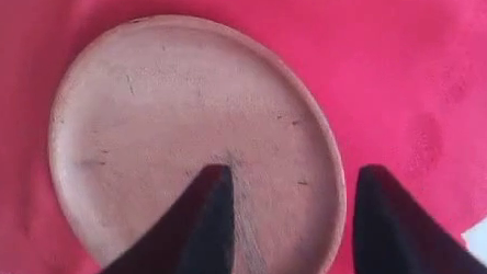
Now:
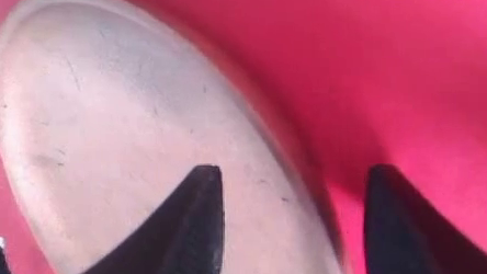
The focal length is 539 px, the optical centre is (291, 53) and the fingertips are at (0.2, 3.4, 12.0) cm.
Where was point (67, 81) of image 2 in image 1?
[123, 90]
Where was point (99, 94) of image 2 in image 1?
[150, 93]
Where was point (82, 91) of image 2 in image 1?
[135, 95]
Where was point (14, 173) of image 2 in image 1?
[60, 177]
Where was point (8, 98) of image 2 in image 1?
[66, 115]
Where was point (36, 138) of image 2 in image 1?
[83, 146]
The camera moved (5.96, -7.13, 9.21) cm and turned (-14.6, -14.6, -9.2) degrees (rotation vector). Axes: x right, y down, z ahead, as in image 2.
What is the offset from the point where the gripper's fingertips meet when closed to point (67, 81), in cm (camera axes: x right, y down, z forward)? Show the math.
Same point in image 1: (123, 90)
Lens distortion: small
Without the rotation = (123, 90) rotated by (14.6, 14.6, 9.2) degrees = (271, -63)
Disparity in x = 271 - 67 = 204 px
Pixels from centre = 271 - 291 = -20 px
Depth = (focal length * move right - pixels from centre * move ahead) / disparity = (539 * 5.96 - (-20) * 9.21) / 204 = (3212.44 - (-184.2)) / 204 = 3396.64 / 204 = 16.7 cm
Right of the camera = (x - centre x) * depth / focal length = (67 - 291) * 16.7 / 539 = -6.9 cm
Down from the camera = (y - centre y) * depth / focal length = (81 - 53) * 16.7 / 539 = 0.9 cm
From the fingertips = (right, down, depth) - fingertips = (-6.9, 0.9, 16.7) - (0.2, 3.4, 12.0) = (-7.1, -2.5, 4.7) cm
Between the fingers? no
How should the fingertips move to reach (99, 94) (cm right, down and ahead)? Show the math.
Same point in image 1: (150, 93)
Lens distortion: small
Without the rotation = (150, 93) rotated by (14.6, 14.6, 9.2) degrees = (296, -57)
Disparity in x = 296 - 99 = 197 px
Pixels from centre = 296 - 291 = 5 px
Depth = (focal length * move right - pixels from centre * move ahead) / disparity = (539 * 5.96 - 5 * 9.21) / 197 = (3212.44 - 46.05) / 197 = 3166.39 / 197 = 16.1 cm
Right of the camera = (x - centre x) * depth / focal length = (99 - 291) * 16.1 / 539 = -5.7 cm
Down from the camera = (y - centre y) * depth / focal length = (94 - 53) * 16.1 / 539 = 1.2 cm
From the fingertips = (right, down, depth) - fingertips = (-5.7, 1.2, 16.1) - (0.2, 3.4, 12.0) = (-5.9, -2.2, 4.1) cm
Between the fingers? no
